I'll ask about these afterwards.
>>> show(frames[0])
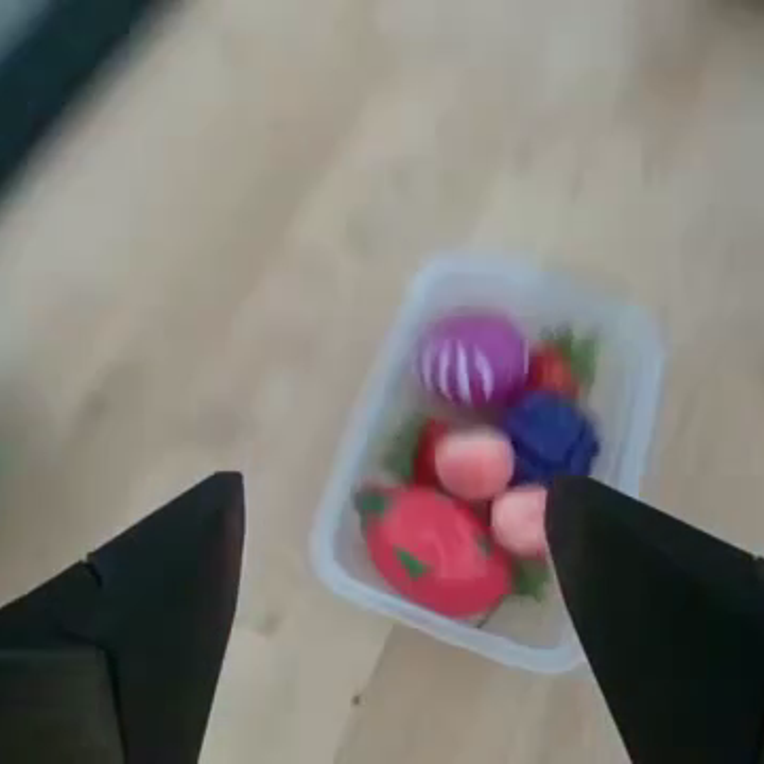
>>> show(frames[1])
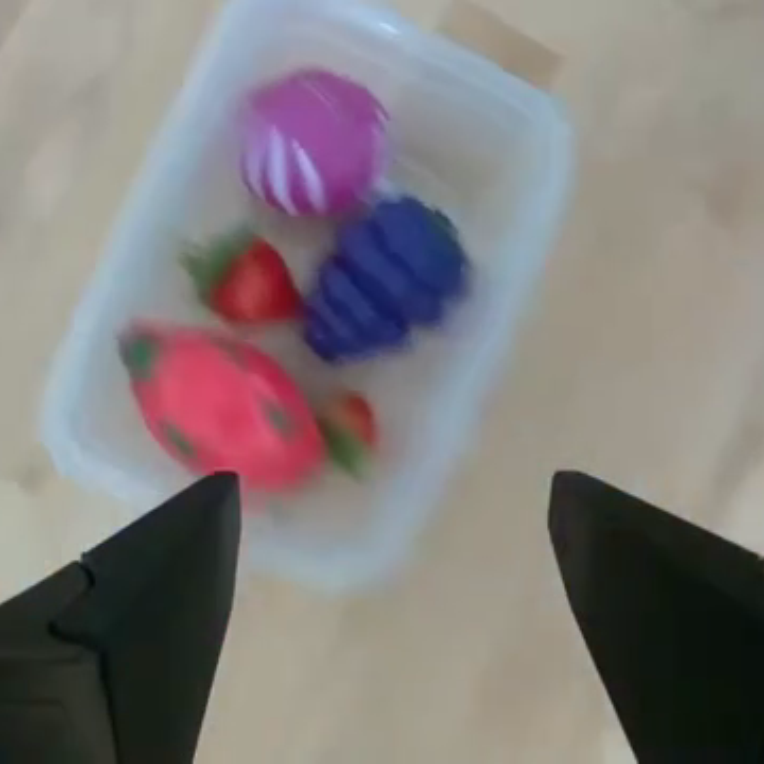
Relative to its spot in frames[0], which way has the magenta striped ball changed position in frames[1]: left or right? Left
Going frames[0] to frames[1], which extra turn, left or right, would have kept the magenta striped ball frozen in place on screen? Left
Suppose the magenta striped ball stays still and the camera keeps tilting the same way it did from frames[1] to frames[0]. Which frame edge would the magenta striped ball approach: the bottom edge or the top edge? The bottom edge
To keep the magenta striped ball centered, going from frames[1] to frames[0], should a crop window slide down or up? Down
